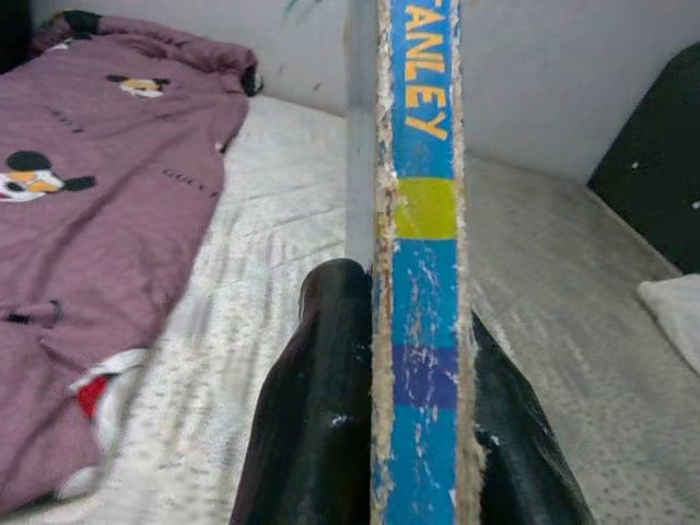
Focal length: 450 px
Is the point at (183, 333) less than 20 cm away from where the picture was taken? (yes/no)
no
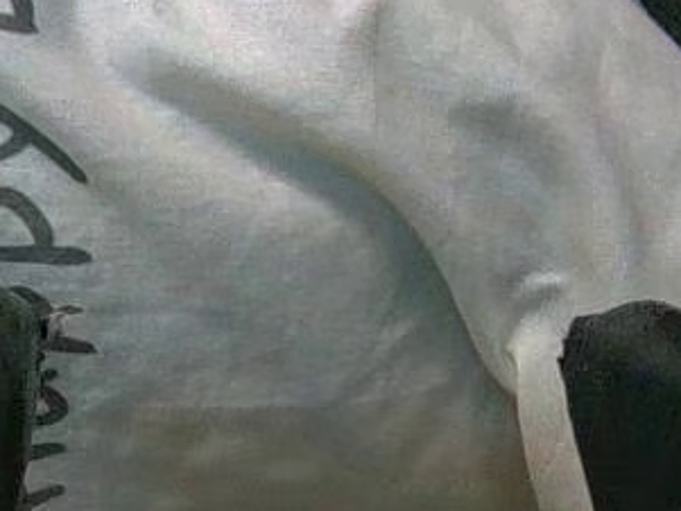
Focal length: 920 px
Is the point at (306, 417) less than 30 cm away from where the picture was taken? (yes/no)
yes
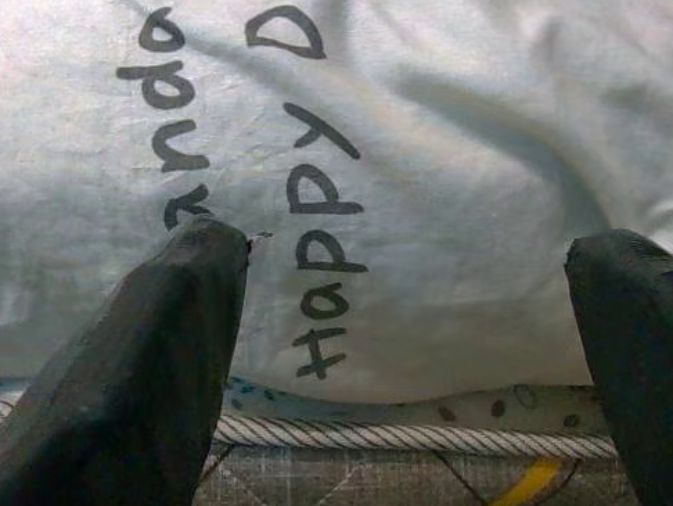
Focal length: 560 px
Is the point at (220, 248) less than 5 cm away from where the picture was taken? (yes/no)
no
